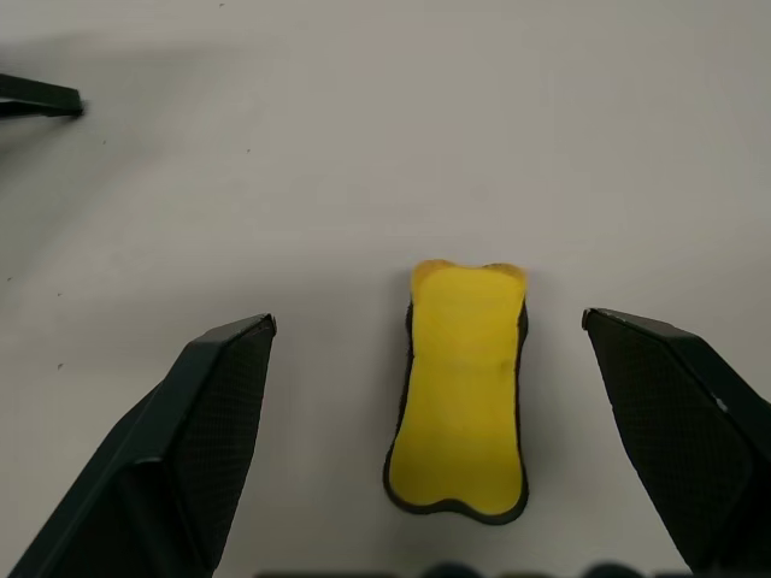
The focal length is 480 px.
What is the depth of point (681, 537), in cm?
7.3
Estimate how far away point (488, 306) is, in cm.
13.7
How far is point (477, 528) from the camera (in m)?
0.129
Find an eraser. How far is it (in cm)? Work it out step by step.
Pixel: (464, 389)
Endpoints: (453, 512), (467, 266)
Span in pixels = √((467 − 453)² + (512 − 266)²) = 246 px
Actual span ≈ 6.8 cm
Distance from the camera = focal length × actual span ÷ span in pixels = 480 × 6.8 ÷ 246 = 13.3 cm
